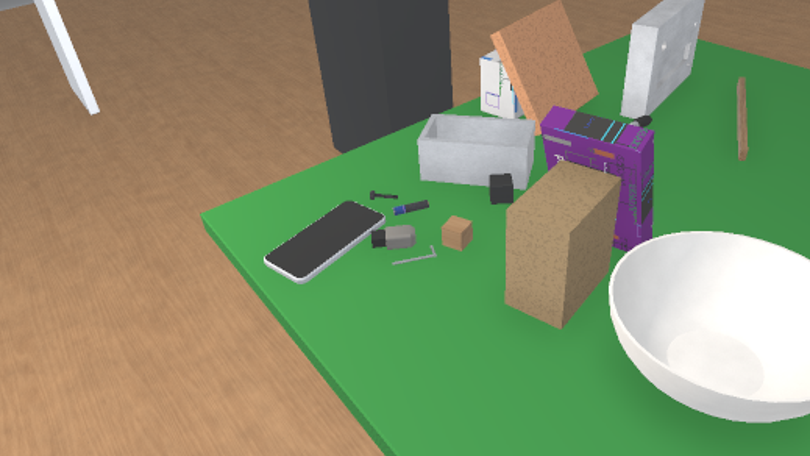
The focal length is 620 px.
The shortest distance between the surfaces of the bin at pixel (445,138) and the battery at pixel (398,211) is 5.4 centimeters.
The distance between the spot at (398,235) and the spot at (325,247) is 8.6 centimeters.
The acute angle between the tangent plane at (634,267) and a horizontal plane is 75 deg.
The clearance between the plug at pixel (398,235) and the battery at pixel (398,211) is 4.1 centimeters.
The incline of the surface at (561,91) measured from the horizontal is 60 deg.
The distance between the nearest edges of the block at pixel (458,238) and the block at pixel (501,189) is 7.0 centimeters.
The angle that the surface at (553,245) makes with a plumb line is 0 deg.
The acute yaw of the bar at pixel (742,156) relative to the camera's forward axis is 26 deg.
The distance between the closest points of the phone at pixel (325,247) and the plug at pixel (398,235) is 1.1 centimeters.
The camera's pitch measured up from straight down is 53 deg.
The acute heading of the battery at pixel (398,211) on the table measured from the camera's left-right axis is 16 deg.
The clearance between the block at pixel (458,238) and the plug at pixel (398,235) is 3.0 centimeters.
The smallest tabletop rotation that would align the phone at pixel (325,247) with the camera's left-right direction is 50 deg.
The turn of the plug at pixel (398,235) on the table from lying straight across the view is 4 deg.
